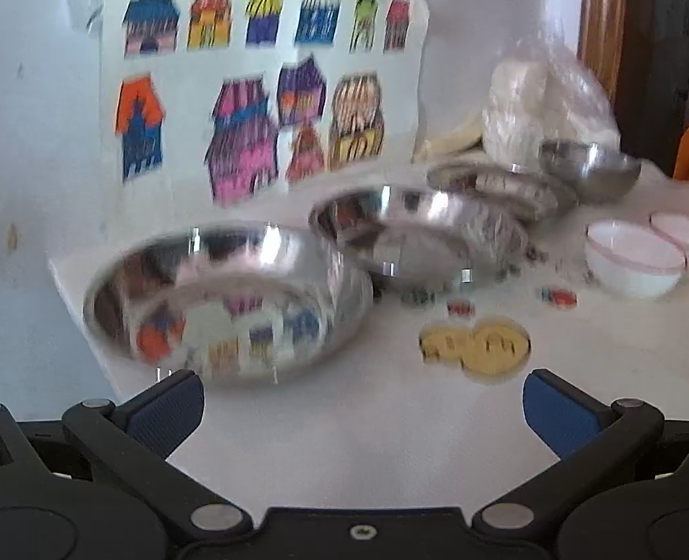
- In this picture, how far from the camera is point (347, 414)?
- About 0.237 m from the camera.
- Which sits in front relative to the camera, point (363, 269) or point (596, 84)?
- Should be point (363, 269).
- Estimate the distance from the camera to point (78, 217).
- Point (78, 217) sits about 0.355 m away.
